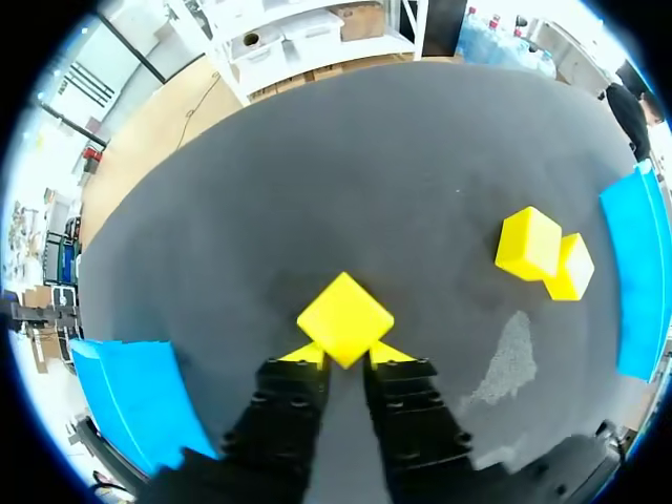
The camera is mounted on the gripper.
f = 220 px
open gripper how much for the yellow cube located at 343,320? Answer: roughly 0.033 metres
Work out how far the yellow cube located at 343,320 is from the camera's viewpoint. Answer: The yellow cube located at 343,320 sits about 0.095 metres away.
